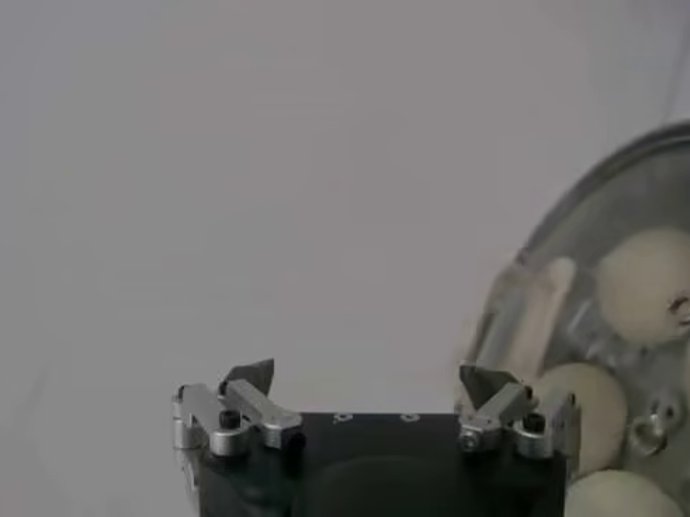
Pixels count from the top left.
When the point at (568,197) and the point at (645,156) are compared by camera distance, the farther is the point at (568,197).
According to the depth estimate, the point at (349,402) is 559 mm from the camera.
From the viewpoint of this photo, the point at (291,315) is 565 mm away.
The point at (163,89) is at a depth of 584 mm.
